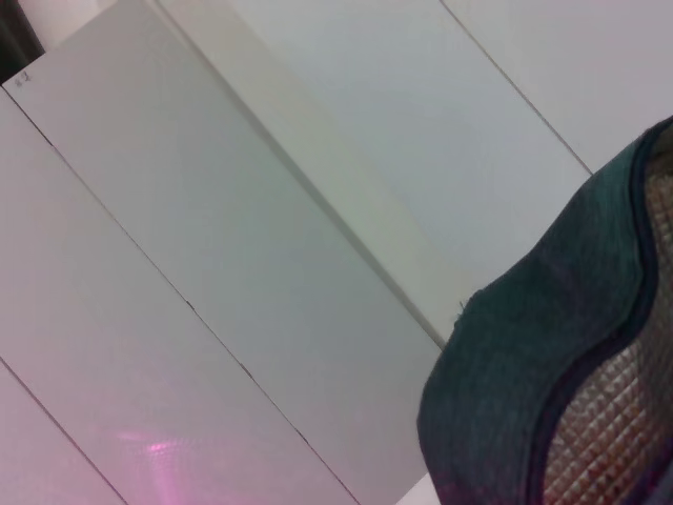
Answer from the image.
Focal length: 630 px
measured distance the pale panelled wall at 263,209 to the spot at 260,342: 0.29 metres
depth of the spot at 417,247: 1.10 metres
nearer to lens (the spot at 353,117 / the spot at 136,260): The spot at 353,117
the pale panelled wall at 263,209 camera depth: 1.38 metres
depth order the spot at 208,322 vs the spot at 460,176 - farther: The spot at 208,322
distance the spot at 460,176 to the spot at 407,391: 0.68 metres
